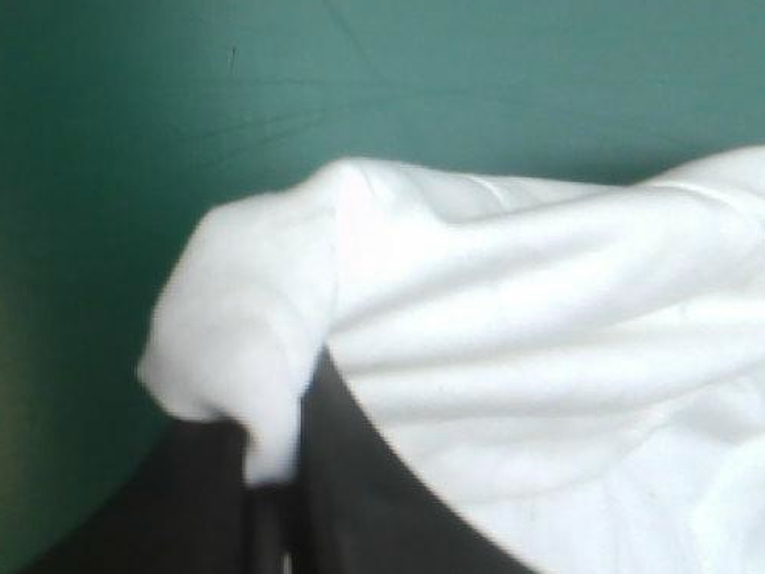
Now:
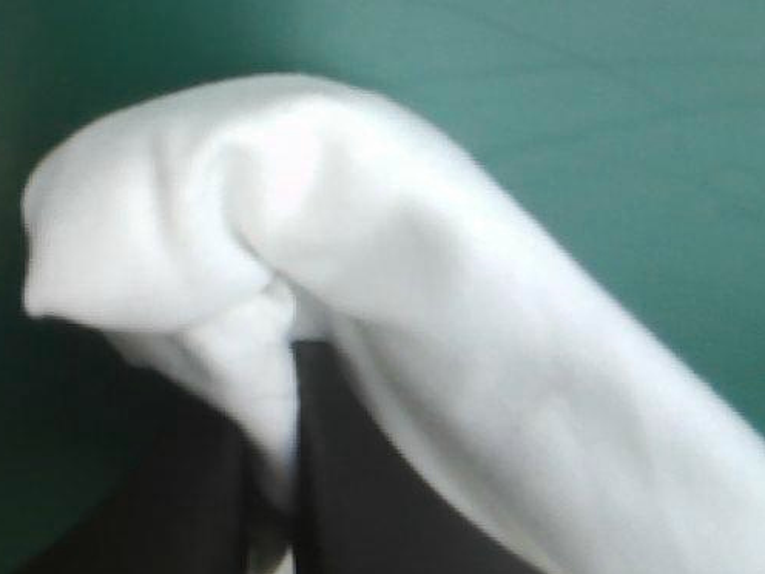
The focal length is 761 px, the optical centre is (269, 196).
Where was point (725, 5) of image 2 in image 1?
[216, 111]
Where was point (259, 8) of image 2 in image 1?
[21, 156]
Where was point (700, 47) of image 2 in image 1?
[211, 130]
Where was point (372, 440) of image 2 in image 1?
on the gripper
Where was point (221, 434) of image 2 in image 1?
on the gripper
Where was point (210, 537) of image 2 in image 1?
on the gripper
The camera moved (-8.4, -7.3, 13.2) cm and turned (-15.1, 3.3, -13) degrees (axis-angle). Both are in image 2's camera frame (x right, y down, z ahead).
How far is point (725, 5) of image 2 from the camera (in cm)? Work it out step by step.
In image 1: (216, 111)
Lens distortion: small
Corrected for the turn = (216, 111) rotated by (15.1, -3.3, 13) degrees = (213, -119)
Disparity in x = 213 − 725 = -512 px
Pixels from centre = 213 − 269 = -56 px
Depth = (focal length × move right − pixels from centre × move ahead) / disparity = (761 × (-8.4) − (-56) × 13.2) / (-512) = (-6392.4 − (-739.2)) / (-512) = -5653.2 / (-512) = 11.0 cm
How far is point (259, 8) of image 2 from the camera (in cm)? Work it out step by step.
In image 1: (21, 156)
Lens distortion: small
Corrected for the turn = (21, 156) rotated by (15.1, -3.3, 13) degrees = (-5, -121)
Disparity in x = -5 − 259 = -264 px
Pixels from centre = -5 − 269 = -274 px
Depth = (focal length × move right − pixels from centre × move ahead) / disparity = (761 × (-8.4) − (-274) × 13.2) / (-264) = (-6392.4 − (-3616.8)) / (-264) = -2775.6 / (-264) = 10.5 cm
